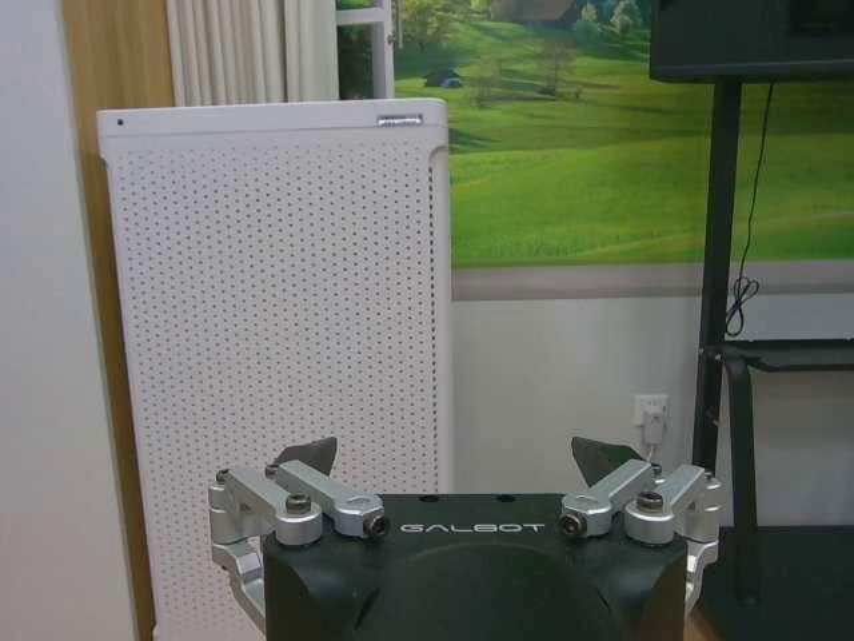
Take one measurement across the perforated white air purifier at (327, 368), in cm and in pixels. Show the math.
Real span ≈ 53.7 cm
Edges: (130, 377), (449, 364)
Apparent span = √((449 − 130)² + (377 − 364)²) = 319 px
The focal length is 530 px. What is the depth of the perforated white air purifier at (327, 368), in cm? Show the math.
Depth = focal length × real span / apparent span = 530 × 53.7 / 319 = 89.2 cm
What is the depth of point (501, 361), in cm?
136.8
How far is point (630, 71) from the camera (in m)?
1.235
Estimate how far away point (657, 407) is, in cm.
135.1
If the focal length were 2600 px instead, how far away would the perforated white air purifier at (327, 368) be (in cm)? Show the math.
Depth = focal length × real span / apparent span = 2600 × 53.7 / 319 = 437.7 cm
